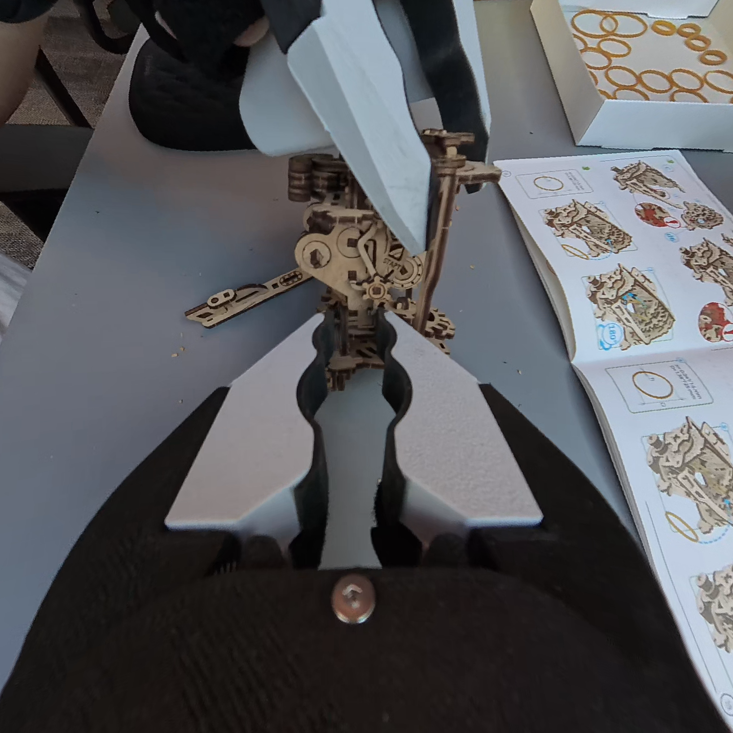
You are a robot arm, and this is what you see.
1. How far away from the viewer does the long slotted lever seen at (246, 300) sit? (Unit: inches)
7.7 inches
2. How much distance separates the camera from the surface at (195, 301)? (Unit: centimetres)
19.9 centimetres
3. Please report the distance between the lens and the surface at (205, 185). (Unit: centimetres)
22.9 centimetres
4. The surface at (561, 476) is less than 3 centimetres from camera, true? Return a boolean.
false
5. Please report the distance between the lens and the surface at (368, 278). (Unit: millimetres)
133 millimetres
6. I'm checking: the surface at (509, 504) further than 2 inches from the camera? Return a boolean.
true
